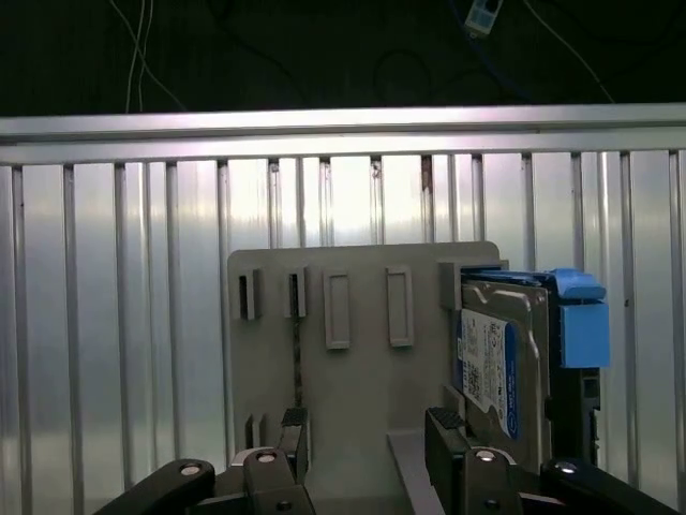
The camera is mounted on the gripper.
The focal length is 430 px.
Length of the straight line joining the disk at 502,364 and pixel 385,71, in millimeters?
1074 mm.
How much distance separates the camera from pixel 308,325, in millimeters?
322 mm.
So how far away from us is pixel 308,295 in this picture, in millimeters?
321 mm.
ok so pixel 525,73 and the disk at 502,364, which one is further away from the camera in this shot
Pixel 525,73.
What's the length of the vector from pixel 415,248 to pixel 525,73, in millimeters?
1060 mm.
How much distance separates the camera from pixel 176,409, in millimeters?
329 mm.
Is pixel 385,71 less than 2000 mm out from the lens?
Yes.
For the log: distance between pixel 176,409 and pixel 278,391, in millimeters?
82 mm.
